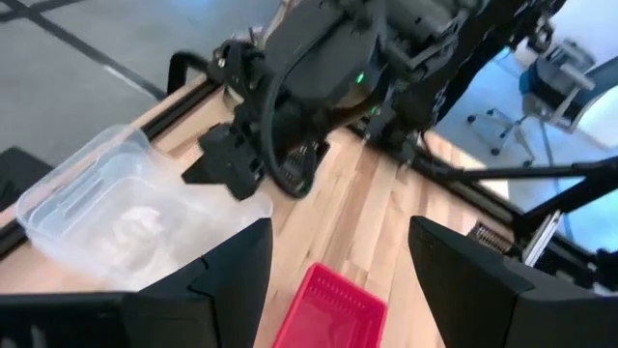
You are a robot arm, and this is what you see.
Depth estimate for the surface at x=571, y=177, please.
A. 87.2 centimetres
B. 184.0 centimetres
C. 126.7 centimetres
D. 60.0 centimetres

D

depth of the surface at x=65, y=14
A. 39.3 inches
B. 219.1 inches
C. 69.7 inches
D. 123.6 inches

C

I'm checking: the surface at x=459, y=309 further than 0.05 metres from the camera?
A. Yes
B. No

A

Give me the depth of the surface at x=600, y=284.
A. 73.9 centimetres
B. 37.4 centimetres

A

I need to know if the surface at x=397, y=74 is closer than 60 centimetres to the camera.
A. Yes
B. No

A

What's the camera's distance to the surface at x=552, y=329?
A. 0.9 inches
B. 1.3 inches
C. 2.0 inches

C

